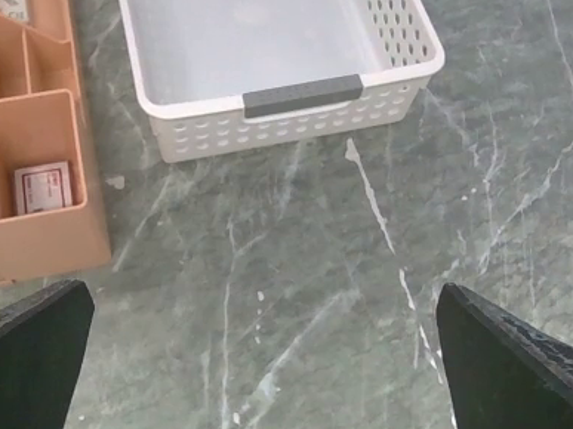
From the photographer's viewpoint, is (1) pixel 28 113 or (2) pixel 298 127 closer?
(1) pixel 28 113

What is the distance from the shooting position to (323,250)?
0.46m

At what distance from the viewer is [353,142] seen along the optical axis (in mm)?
500

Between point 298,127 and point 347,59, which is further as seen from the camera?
point 347,59

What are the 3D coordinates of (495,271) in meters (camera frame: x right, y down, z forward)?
(0.151, 0.041, 0.461)

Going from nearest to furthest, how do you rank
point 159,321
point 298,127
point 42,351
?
1. point 42,351
2. point 159,321
3. point 298,127

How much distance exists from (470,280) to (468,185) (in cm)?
7.7

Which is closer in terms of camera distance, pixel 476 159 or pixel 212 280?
pixel 212 280

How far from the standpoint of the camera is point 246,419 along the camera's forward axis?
1.321 feet

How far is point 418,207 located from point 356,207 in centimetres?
4.7

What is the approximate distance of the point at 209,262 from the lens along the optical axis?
44.7 centimetres

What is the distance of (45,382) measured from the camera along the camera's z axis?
0.403 feet

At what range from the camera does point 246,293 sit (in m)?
0.44

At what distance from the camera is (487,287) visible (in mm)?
454

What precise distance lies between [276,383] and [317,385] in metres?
0.03

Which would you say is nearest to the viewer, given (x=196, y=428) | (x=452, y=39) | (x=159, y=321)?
(x=196, y=428)

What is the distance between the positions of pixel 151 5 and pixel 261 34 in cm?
9.7

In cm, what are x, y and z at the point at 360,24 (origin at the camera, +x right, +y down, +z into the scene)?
(6.4, -16.4, 55.2)

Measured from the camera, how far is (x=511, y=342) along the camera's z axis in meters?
0.10

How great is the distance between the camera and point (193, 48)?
527 millimetres

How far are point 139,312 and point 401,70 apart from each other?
0.24m

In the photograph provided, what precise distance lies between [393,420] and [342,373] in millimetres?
43

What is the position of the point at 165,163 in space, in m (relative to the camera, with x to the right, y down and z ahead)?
(-0.091, -0.038, 0.479)
